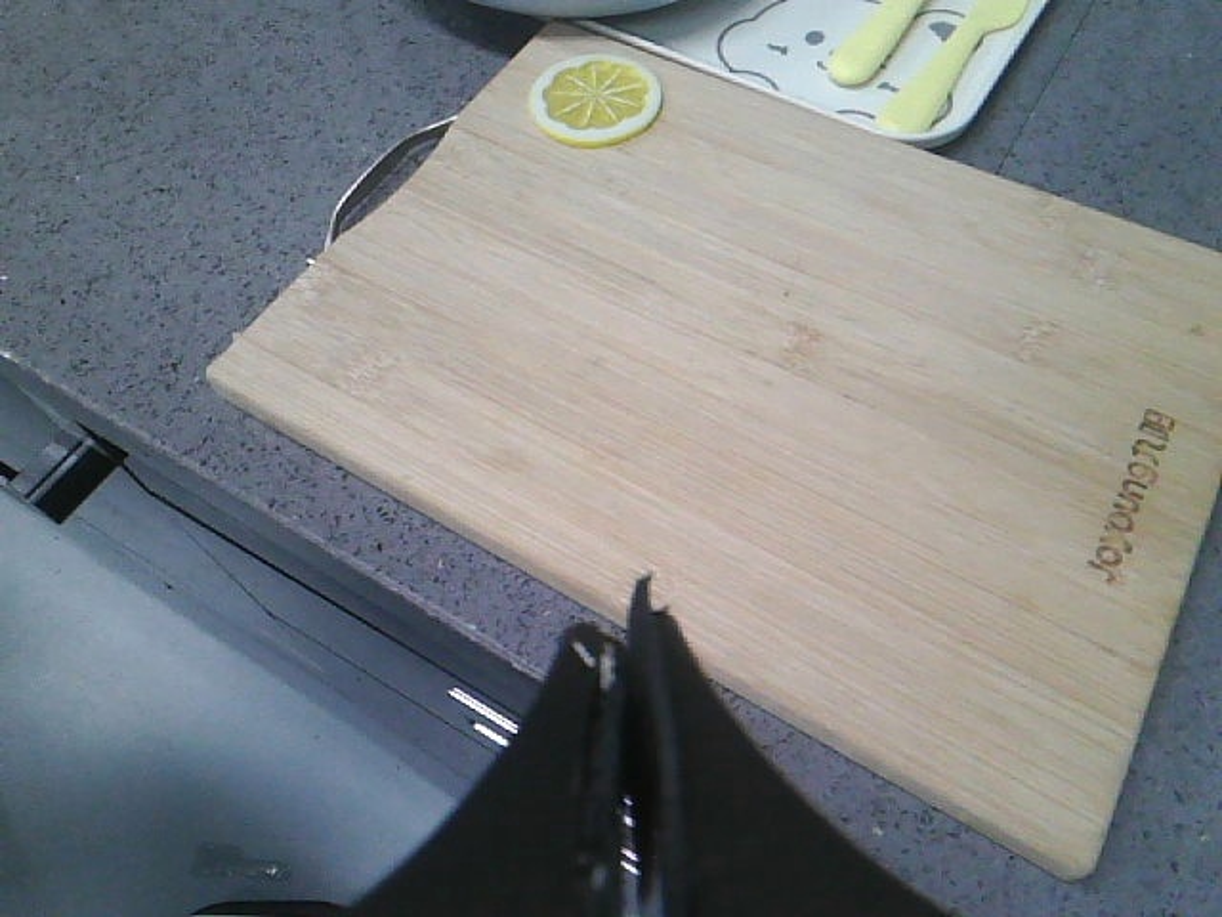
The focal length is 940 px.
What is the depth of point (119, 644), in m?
1.214
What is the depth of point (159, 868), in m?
1.080
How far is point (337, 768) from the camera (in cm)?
112.8
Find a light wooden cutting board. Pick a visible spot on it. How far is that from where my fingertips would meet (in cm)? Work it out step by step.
Where the fingertips would meet: pixel (629, 694), depth ≈ 11.7 cm
Light wooden cutting board: pixel (783, 362), depth ≈ 34.3 cm
Forward = object depth - fingertip depth = 34.3 - 11.7 = 22.6 cm
Right of the fingertips ≈ 6.2 cm
Down from the fingertips ≈ -5.9 cm
Total distance = sqrt(forward^2 + right^2 + down^2) = sqrt(22.6^2 + 6.2^2 + (-5.9)^2) = 24.2 cm
